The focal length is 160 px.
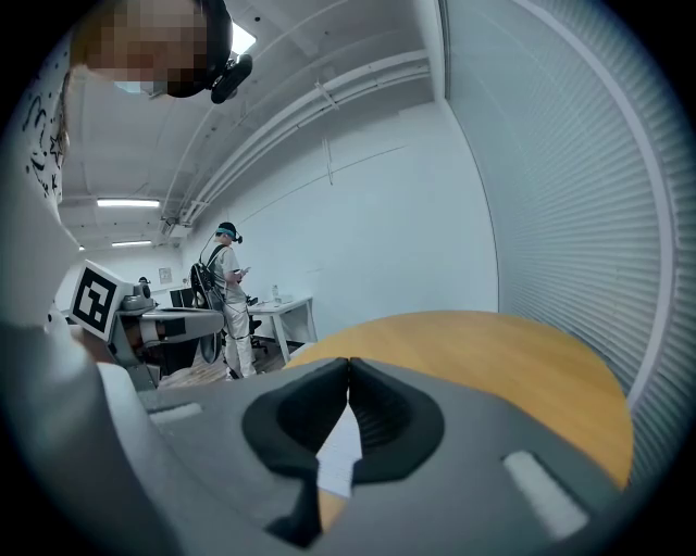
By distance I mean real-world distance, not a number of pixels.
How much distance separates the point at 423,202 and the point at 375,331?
4.240 ft

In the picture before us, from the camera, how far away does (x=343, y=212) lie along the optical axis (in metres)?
1.74

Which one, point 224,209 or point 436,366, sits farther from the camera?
point 224,209

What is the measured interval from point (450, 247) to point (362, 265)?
0.88 metres

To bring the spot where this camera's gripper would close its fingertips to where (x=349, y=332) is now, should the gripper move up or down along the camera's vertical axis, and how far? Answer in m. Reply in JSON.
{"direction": "down", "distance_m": 0.216}

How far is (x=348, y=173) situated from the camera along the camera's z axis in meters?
1.66

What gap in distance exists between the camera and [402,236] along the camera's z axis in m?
1.51

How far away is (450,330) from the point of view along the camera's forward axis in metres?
0.59

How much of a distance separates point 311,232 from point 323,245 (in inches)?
9.55

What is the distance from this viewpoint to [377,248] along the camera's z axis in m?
1.62

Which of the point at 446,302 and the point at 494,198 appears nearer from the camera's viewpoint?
the point at 494,198

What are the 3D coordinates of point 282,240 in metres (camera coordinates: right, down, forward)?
(-0.942, -0.522, 2.167)

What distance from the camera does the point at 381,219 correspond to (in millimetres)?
1575

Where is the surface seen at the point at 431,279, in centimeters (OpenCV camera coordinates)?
(76.2, 1.7, 144.1)

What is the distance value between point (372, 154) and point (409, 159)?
1.325ft

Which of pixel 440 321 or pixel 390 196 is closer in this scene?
pixel 440 321

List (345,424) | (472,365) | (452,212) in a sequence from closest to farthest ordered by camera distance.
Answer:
(345,424) → (472,365) → (452,212)

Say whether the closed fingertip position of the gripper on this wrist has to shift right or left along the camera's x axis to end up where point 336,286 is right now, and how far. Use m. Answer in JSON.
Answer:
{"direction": "left", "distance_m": 0.143}

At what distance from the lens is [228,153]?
2189mm

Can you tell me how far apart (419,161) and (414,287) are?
49.20 inches

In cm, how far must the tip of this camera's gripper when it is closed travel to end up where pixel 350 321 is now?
180.4

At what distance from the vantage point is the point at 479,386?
284 millimetres

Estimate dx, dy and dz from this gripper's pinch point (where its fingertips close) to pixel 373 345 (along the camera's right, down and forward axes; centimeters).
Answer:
(10.0, 21.3, 50.2)

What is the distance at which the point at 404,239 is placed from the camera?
1.51 metres

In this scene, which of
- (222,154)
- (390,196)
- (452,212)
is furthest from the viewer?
(222,154)

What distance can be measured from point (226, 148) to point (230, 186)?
815 mm

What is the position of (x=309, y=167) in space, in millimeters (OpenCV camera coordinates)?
(-520, -1426, 1857)
